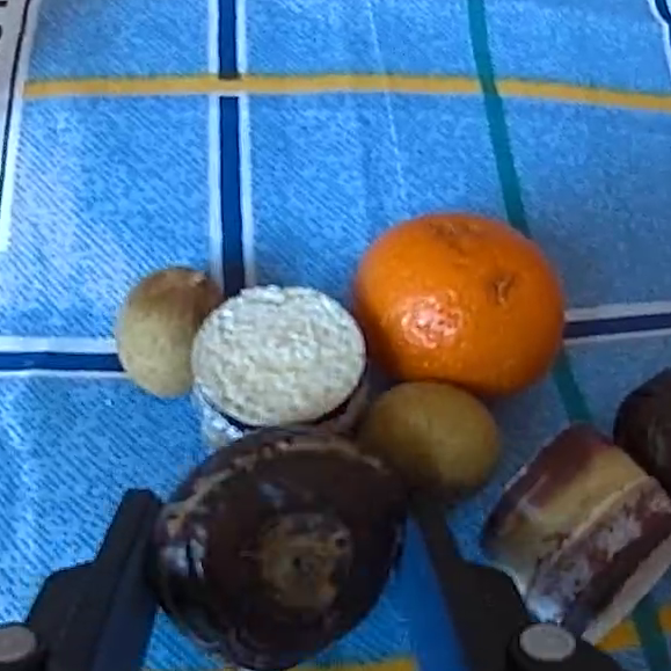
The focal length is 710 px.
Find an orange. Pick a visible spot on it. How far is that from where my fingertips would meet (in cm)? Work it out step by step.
Where the fingertips would meet: pixel (275, 514), depth ≈ 13.1 cm
Orange: pixel (456, 298), depth ≈ 13.5 cm
Ahead = object depth - fingertip depth = 13.5 - 13.1 = 0.4 cm
Right of the fingertips ≈ 3.5 cm
Down from the fingertips ≈ -4.1 cm
Total distance = √(ahead² + right² + down²) = √(0.4² + 3.5² + (-4.1)²) = 5.4 cm
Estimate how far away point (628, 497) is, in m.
0.107
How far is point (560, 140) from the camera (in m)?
0.198
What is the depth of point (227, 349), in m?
0.133
